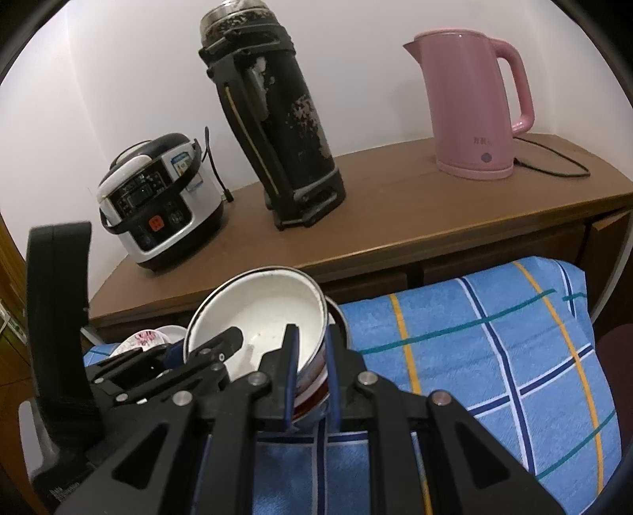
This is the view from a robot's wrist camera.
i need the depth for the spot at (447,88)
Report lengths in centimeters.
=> 22cm.
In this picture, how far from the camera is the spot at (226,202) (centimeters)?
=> 54cm.
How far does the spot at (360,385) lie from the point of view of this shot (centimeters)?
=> 8cm.
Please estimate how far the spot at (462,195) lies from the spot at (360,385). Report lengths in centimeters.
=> 29cm.
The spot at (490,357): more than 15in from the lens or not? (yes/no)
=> No.
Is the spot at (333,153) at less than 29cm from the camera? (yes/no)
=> No.
